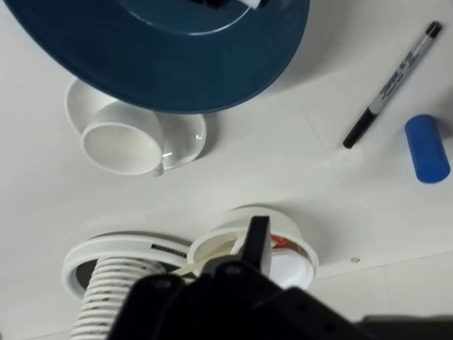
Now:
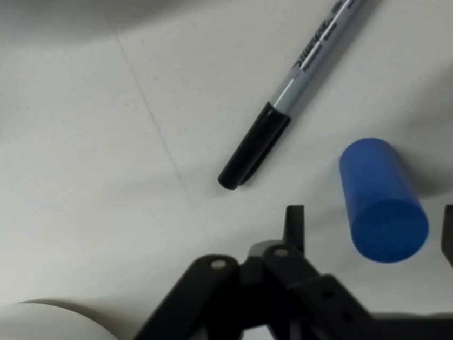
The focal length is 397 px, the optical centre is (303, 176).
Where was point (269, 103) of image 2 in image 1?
[368, 108]
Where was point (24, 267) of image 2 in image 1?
[243, 192]
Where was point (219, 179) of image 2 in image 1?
[343, 143]
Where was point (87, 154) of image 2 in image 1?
[275, 140]
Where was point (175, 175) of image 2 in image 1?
[319, 143]
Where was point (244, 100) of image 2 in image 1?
[355, 107]
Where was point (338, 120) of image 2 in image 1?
[404, 108]
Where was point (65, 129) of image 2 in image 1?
[265, 130]
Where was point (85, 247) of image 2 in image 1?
[274, 180]
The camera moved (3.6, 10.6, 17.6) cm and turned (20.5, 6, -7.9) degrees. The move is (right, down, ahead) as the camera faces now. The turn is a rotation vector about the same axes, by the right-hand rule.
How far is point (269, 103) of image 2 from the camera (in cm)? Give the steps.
In image 1: (368, 108)
Lens distortion: small
With the camera's turn undone = (368, 108) rotated by (-20.5, -6, 7.9) degrees = (325, 258)
Parallax in y = 258 − 103 = 155 px
Pixels from centre = 258 − 176 = 82 px
Depth = (focal length × move down − pixels from centre × move ahead) / parallax = (397 × 10.6 − 82 × 17.6) / 155 = (4208.2 − 1443.2) / 155 = 2765 / 155 = 17.8 cm
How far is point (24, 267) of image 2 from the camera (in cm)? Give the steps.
In image 1: (243, 192)
Lens distortion: small
With the camera's turn undone = (243, 192) rotated by (-20.5, -6, 7.9) degrees = (180, 332)
Parallax in x = 180 − 24 = 156 px
Pixels from centre = 180 − 303 = -123 px
Depth = (focal length × move right − pixels from centre × move ahead) / parallax = (397 × 3.6 − (-123) × 17.6) / 156 = (1429.2 − (-2164.8)) / 156 = 3594 / 156 = 23.0 cm
